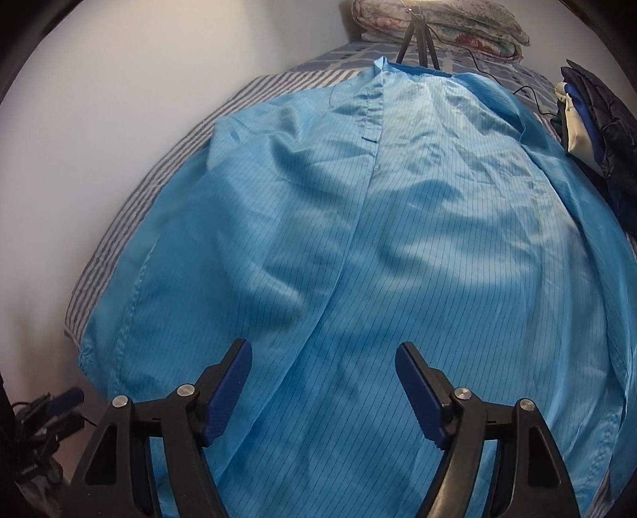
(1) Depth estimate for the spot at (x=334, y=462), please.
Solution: 0.129 metres
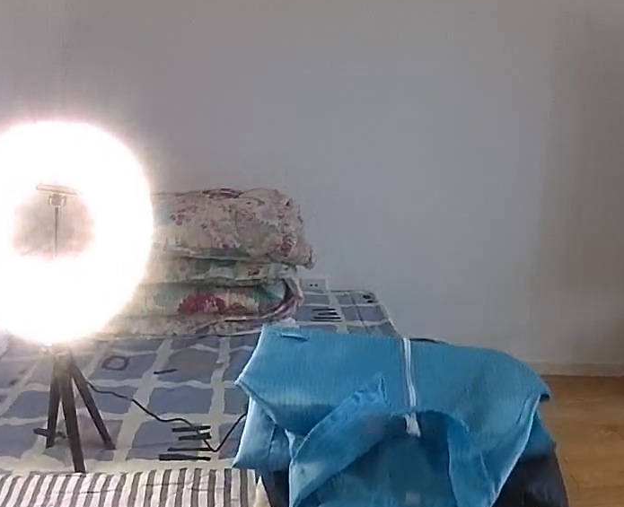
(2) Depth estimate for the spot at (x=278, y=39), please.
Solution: 1.700 metres
